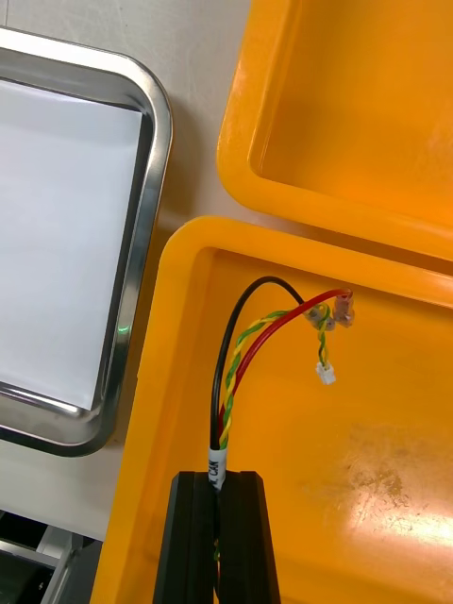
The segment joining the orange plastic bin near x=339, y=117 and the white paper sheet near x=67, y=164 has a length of 0.173 m.
